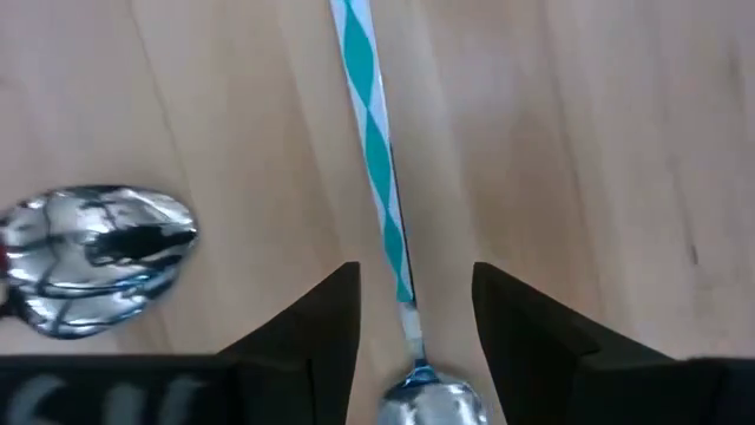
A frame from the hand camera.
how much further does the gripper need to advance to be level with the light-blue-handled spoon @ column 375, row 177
2.2 cm
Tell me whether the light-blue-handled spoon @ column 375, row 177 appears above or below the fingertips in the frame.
above
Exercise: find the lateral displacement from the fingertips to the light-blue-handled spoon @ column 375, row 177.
1.3 cm left
